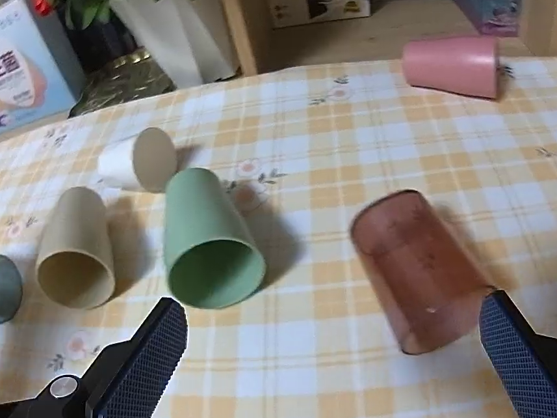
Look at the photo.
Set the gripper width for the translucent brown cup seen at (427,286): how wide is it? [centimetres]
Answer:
My estimate is 6.1 cm.
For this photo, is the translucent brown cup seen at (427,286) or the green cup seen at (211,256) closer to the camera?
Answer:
Pretty sure it's the translucent brown cup.
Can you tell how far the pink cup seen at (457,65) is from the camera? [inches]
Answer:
15.8 in, roughly.
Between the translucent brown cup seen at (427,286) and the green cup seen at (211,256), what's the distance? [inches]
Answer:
Somewhere around 7.2 in.
